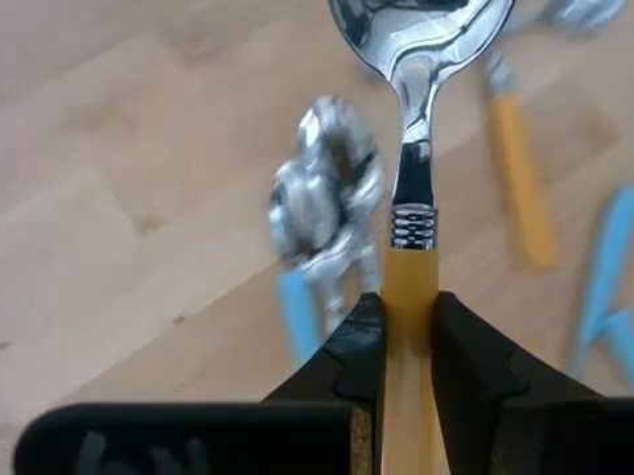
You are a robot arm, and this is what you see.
the silver bowl at (420, 33) offset from the gripper tips along pointing direction = 5 mm
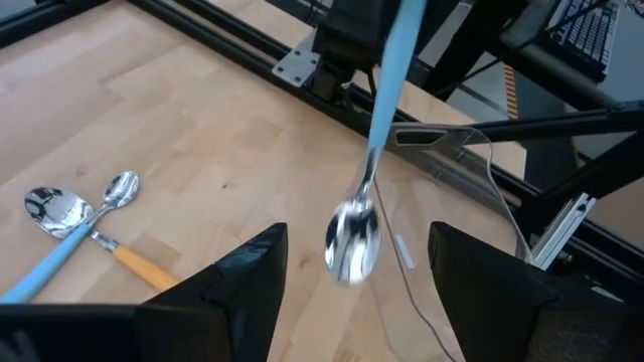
the carried spoon at (354, 236) offset from the gripper tips along pointing direction = 44 mm
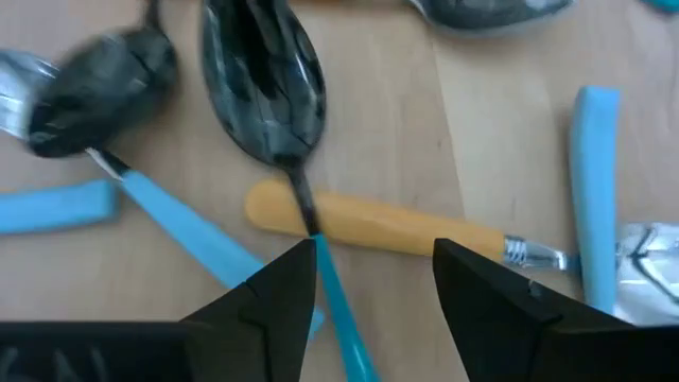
the orange handle at (383, 225) offset from the gripper tips along pointing direction = 15 mm
